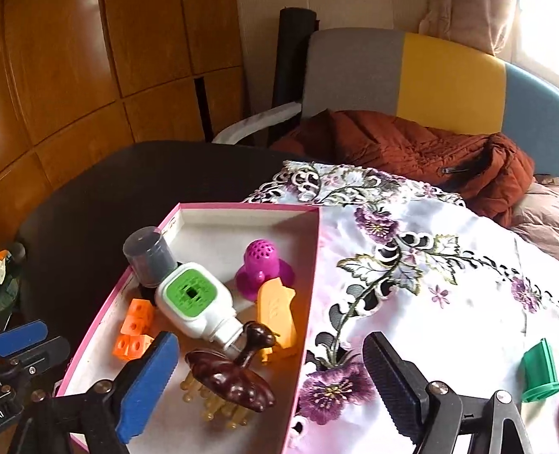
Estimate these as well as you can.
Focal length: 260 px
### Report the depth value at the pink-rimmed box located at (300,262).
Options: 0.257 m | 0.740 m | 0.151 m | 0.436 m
0.257 m

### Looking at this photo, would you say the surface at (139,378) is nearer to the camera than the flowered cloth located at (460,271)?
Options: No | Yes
Yes

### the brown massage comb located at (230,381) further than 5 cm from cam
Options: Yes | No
Yes

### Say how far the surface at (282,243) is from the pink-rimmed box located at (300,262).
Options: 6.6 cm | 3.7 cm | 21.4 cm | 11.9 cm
3.7 cm

